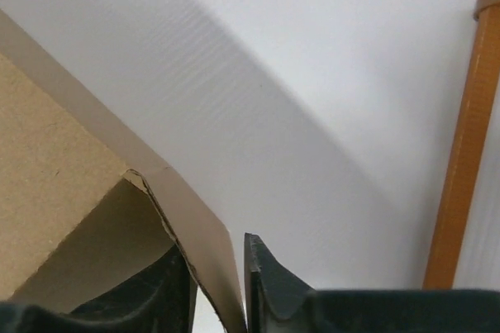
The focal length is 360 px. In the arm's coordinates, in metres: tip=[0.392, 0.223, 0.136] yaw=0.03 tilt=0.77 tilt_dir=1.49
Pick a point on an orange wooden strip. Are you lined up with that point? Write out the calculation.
Orange wooden strip: pixel (496, 19)
Where the gripper would land if lowered vertically: (212, 203)
Error right in the image ≈ 0.203 m
Error up in the image ≈ 0.134 m
Image right, in the arm's axes = (cos(yaw), sin(yaw)) = (cos(0.03), sin(0.03)) = (1.000, 0.030)
Image up, in the arm's axes = (-sin(yaw), cos(yaw)) = (-0.030, 1.000)
Move = error right × image right + error up × image up = 0.203 × (1.000, 0.030) + 0.134 × (-0.030, 1.000) = (0.199, 0.140) m
Target = tip + move = (0.392, 0.223) + (0.199, 0.140) = (0.591, 0.363) m
Distance to move = √(0.199² + 0.140²) = 0.243 m
Lined up (within 0.02 m)? 0.243 ≥ 0.02, so no
